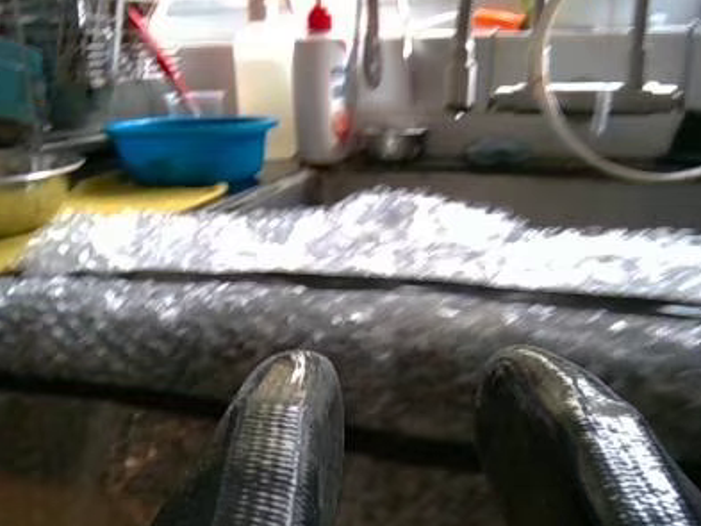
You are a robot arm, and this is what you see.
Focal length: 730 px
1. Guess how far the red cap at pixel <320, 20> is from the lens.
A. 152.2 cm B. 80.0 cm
B. 80.0 cm
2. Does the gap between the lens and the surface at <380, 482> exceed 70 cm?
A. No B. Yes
A. No
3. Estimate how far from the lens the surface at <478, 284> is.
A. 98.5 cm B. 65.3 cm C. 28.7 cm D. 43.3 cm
C. 28.7 cm
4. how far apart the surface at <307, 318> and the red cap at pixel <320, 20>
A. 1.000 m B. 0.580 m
B. 0.580 m
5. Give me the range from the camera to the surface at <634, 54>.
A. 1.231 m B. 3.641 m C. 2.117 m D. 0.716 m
D. 0.716 m
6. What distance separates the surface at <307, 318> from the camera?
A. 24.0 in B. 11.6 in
B. 11.6 in
